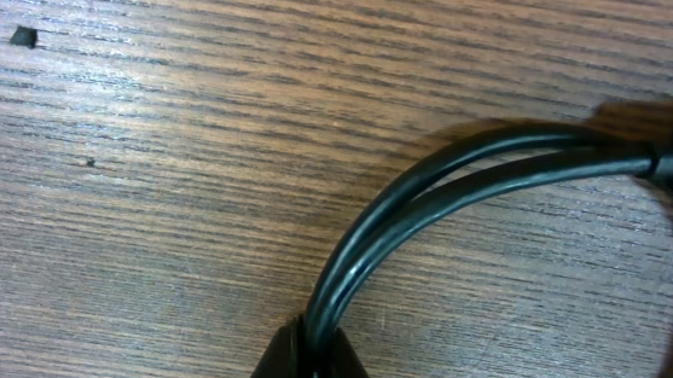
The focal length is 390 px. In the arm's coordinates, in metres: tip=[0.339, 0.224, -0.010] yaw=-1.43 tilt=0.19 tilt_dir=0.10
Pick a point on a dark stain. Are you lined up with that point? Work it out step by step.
Dark stain: at (27, 34)
Where the gripper would land: (310, 339)
Offset right in the image ≈ -0.060 m
Offset up in the image ≈ 0.071 m
Image right, in the arm's axes = (cos(yaw), sin(yaw)) = (cos(-1.43), sin(-1.43)) = (0.140, -0.990)
Image up, in the arm's axes = (-sin(yaw), cos(yaw)) = (0.990, 0.140)
Move = offset right × image right + offset up × image up = -0.060 × (0.140, -0.990) + 0.071 × (0.990, 0.140) = (0.062, 0.069) m
Target = tip + move = (0.339, 0.224) + (0.062, 0.069) = (0.401, 0.293) m
Length of the move = √(0.062² + 0.069²) = 0.093 m
Lined up (within 0.02 m)? 0.093 ≥ 0.02, so no
